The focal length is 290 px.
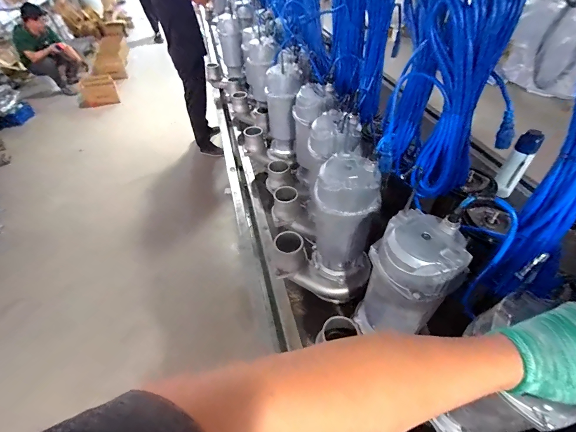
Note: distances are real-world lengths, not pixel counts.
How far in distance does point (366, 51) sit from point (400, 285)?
2.038 ft

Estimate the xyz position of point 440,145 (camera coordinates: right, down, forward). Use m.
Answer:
(0.281, -0.130, 0.536)

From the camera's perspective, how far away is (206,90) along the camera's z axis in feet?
8.718

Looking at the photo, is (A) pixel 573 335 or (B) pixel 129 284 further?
(B) pixel 129 284

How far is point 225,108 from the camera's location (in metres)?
1.644

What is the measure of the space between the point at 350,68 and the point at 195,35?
213.4cm

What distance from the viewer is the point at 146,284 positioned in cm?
226.4

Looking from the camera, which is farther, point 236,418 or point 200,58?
point 200,58

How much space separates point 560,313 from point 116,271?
252.6 centimetres

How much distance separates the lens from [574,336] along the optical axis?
0.254 m

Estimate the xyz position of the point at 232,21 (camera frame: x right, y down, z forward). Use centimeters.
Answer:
(-29.6, -103.9, 154.8)

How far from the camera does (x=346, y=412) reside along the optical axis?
19.9 centimetres

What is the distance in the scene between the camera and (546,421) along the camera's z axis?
319mm

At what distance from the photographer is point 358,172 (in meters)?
0.559

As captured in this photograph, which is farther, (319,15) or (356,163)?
(319,15)

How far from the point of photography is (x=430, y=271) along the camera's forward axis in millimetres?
406

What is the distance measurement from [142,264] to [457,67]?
236.0cm

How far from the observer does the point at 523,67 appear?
0.395 meters

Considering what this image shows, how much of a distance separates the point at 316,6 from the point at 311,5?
0.96 inches

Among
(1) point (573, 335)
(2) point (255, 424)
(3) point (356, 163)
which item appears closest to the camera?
(2) point (255, 424)

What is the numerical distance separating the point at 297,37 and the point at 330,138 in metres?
0.664

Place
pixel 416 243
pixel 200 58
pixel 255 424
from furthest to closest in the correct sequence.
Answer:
1. pixel 200 58
2. pixel 416 243
3. pixel 255 424

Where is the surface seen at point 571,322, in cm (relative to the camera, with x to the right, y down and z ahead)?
(25.9, 9.7, 26.5)
